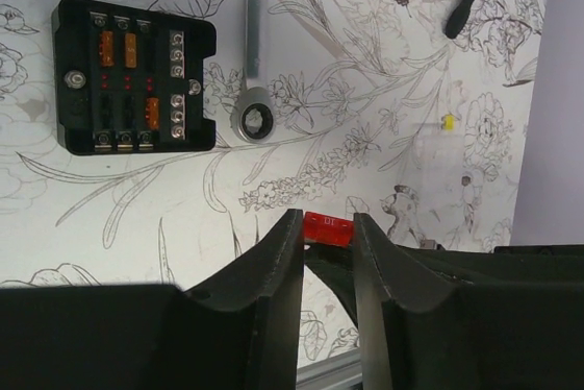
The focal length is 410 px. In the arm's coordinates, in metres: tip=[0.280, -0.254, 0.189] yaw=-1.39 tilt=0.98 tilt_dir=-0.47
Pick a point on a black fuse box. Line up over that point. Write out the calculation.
Black fuse box: pixel (128, 67)
Going straight down, the gripper lands at: (150, 166)
Error right in the image ~ -0.019 m
Error up in the image ~ 0.064 m
Image right, in the arm's axes = (cos(yaw), sin(yaw)) = (cos(-1.39), sin(-1.39)) = (0.180, -0.984)
Image up, in the arm's axes = (-sin(yaw), cos(yaw)) = (0.984, 0.180)
Move = error right * image right + error up * image up = -0.019 * (0.180, -0.984) + 0.064 * (0.984, 0.180) = (0.060, 0.030) m
New position = tip + move = (0.280, -0.254) + (0.060, 0.030) = (0.340, -0.224) m
Distance to move = sqrt(0.060**2 + 0.030**2) = 0.067 m
Lined up already (within 0.02 m)? 0.067 >= 0.02, so no
